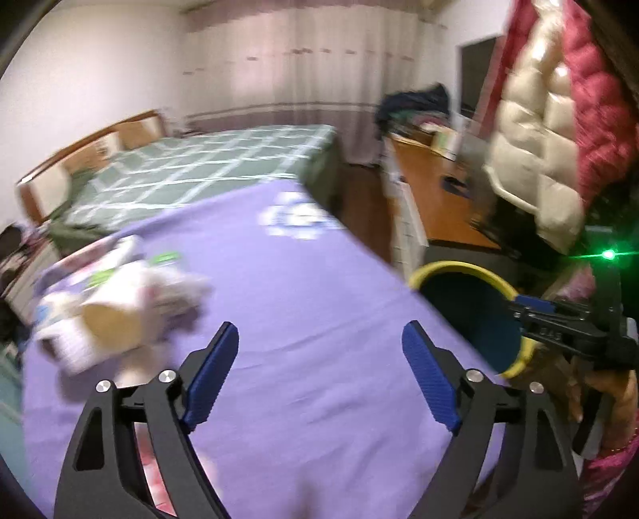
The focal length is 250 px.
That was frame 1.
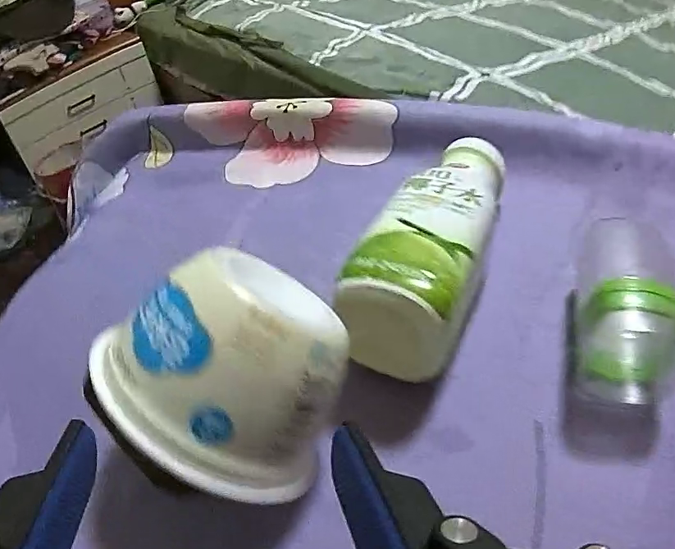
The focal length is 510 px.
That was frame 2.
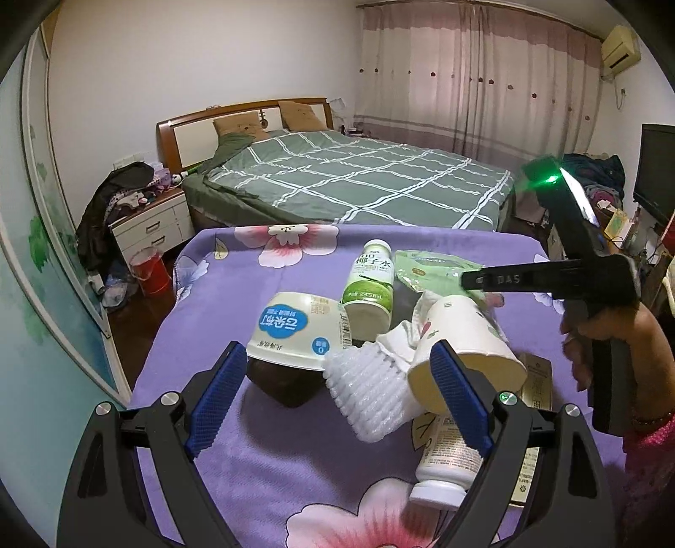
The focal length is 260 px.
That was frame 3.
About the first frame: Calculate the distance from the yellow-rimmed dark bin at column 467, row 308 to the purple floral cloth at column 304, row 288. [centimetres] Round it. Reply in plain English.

The yellow-rimmed dark bin at column 467, row 308 and the purple floral cloth at column 304, row 288 are 33 centimetres apart.

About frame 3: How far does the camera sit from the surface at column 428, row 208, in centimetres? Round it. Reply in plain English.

Relative to the camera, the surface at column 428, row 208 sits at a depth of 93 centimetres.

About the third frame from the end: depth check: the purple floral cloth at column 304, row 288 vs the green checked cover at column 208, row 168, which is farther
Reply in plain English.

Out of the purple floral cloth at column 304, row 288 and the green checked cover at column 208, row 168, the one further from the camera is the green checked cover.

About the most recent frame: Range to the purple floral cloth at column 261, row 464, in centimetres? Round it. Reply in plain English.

From the lens, the purple floral cloth at column 261, row 464 is about 16 centimetres away.

